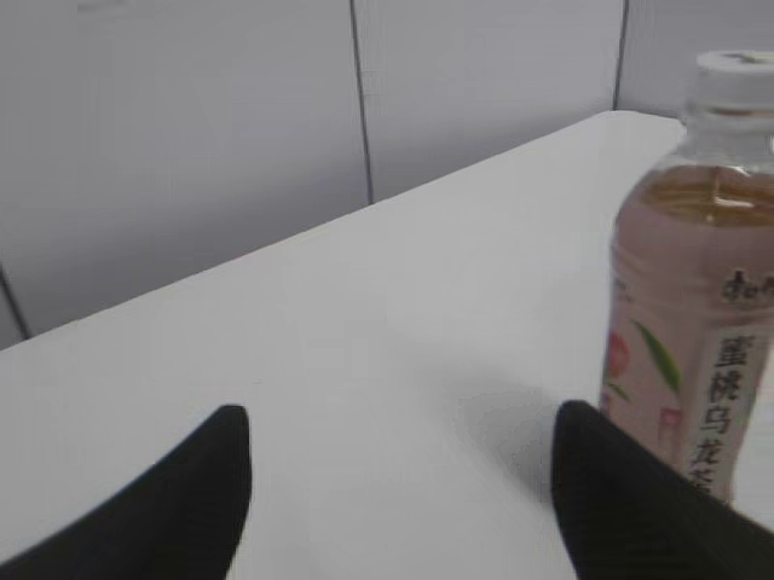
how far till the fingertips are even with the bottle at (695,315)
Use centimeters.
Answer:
8.9
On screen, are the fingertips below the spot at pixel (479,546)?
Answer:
no
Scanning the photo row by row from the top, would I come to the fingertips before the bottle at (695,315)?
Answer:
no
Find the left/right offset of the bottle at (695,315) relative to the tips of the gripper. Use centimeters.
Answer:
right: 10.3
